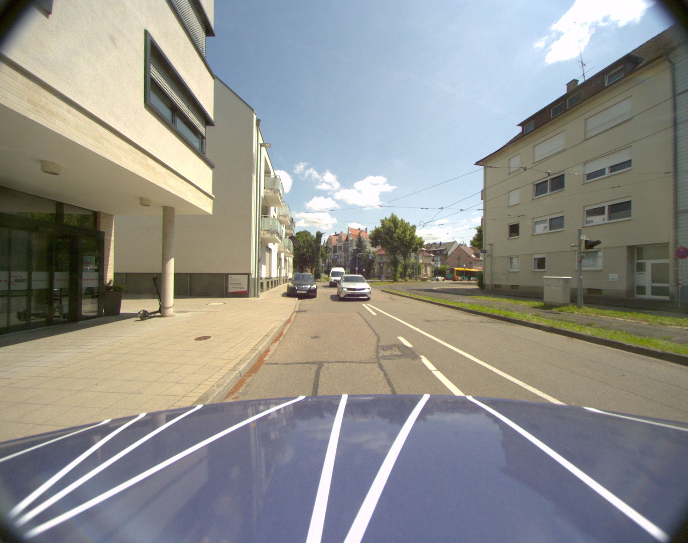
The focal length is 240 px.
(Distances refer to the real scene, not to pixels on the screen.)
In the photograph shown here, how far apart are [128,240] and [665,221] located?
31.2 m

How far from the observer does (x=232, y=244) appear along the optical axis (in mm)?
13525

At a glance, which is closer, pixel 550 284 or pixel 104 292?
pixel 104 292

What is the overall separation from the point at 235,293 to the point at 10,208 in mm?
7956

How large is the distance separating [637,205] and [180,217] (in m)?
23.4

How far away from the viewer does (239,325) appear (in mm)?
6997

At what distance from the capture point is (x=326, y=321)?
321 inches

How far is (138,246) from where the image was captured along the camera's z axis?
15213 millimetres

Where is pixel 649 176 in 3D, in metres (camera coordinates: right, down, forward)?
(17.12, -5.50, 13.60)

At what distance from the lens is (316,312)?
10.4m

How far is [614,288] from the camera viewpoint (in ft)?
49.7

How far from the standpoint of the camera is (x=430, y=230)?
2449cm

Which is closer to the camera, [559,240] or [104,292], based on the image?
[104,292]

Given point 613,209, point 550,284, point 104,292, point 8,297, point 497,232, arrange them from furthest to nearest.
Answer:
point 497,232 > point 613,209 > point 550,284 > point 104,292 > point 8,297

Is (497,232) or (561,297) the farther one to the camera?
(497,232)

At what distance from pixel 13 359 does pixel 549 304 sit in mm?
15782

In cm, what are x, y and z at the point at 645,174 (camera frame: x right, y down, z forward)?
(1711, -567, 1379)

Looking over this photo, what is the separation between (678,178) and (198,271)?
2641 centimetres

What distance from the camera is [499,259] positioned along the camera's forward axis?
2324 cm

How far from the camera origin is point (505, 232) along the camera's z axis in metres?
22.6

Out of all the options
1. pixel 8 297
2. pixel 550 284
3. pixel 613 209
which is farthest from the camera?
pixel 613 209

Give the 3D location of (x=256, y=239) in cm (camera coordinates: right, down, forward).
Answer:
(-505, -200, 1372)

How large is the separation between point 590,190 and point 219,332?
2324 cm
